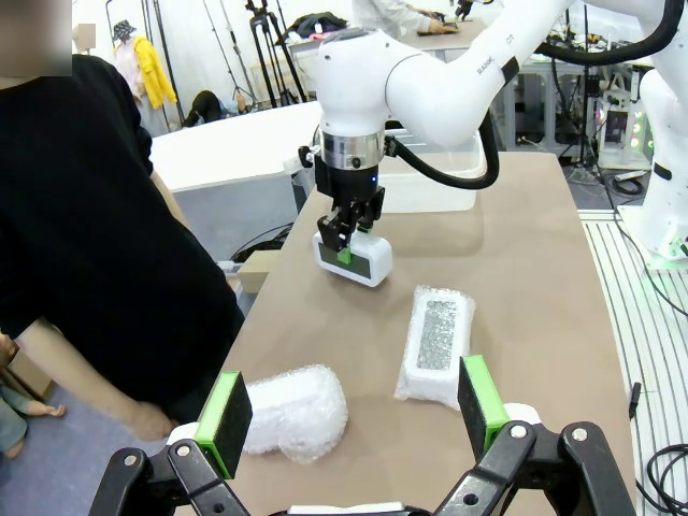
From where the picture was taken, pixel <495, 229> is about 69.8 centimetres away.
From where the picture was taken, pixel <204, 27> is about 364.9 centimetres away.
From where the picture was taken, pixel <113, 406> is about 57.7 centimetres away.
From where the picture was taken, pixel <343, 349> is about 56.9 centimetres away.
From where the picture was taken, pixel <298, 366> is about 56.5 centimetres away.
